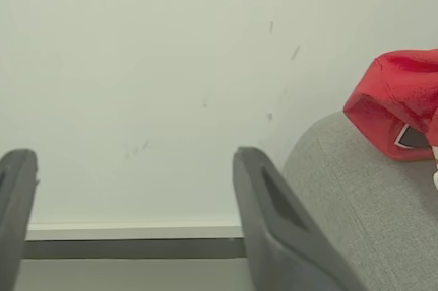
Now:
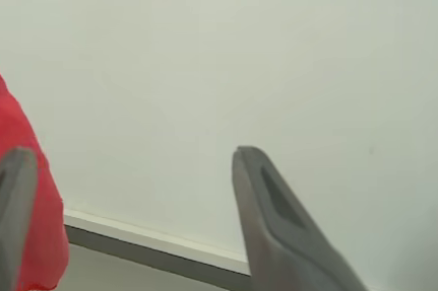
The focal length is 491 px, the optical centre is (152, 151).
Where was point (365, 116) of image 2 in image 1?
[190, 73]
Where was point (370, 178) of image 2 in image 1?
[208, 125]
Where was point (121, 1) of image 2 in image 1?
out of view
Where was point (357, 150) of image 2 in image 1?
[191, 103]
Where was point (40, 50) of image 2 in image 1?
out of view
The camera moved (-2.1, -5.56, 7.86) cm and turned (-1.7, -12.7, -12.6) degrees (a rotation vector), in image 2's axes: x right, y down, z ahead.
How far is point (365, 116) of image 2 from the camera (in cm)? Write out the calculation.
Match in image 1: (190, 73)
Lens distortion: small
Corrected for the turn = (190, 73) rotated by (1.7, 12.7, 12.6) degrees = (322, 77)
Disparity in x = 322 - 365 = -43 px
Pixels from centre = 322 - 152 = 170 px
Depth = (focal length · move right - pixels from centre · move ahead) / disparity = (491 · (-2.1) - 170 · 7.86) / (-43) = (-1031.1 - 1336.2) / (-43) = -2367.3 / (-43) = 55.1 cm
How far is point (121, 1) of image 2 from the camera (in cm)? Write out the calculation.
Match in image 1: out of view, so can't triangulate
Depth ≈ 59.8 cm
